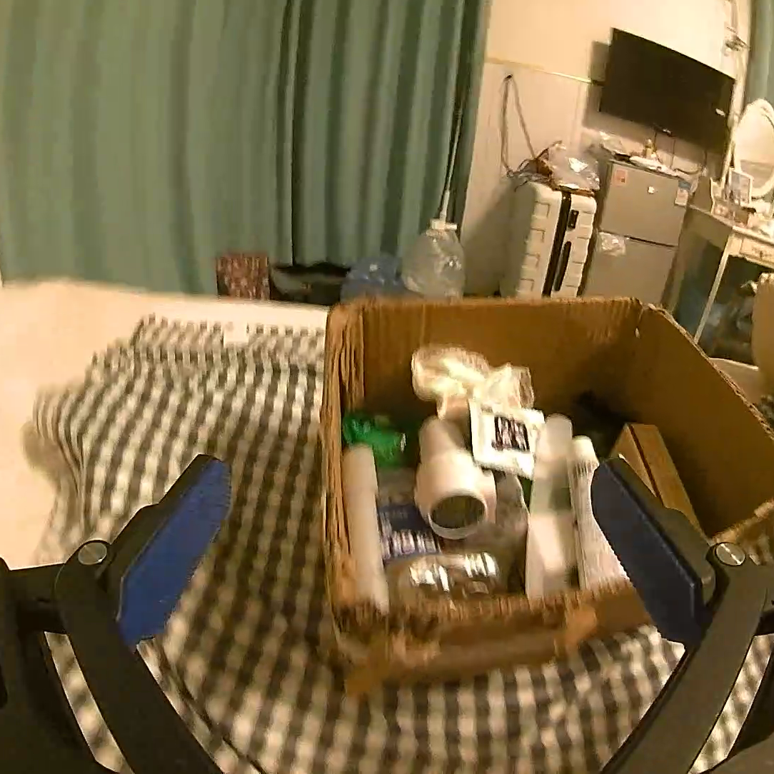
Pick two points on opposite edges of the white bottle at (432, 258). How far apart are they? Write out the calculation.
Physical size ≈ 22.5 cm
Endpoints: (403, 258), (463, 258)
Apparent size = 463 − 403 = 60 px
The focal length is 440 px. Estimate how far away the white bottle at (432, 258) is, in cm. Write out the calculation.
Depth = focal length × physical size / apparent size = 440 × 22.5 / 60 = 165.0 cm
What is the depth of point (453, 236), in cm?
158.7
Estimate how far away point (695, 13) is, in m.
1.313
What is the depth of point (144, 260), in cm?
101.5
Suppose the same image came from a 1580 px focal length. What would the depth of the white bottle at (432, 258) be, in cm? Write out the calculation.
Depth = focal length × physical size / apparent size = 1580 × 22.5 / 60 = 592.5 cm
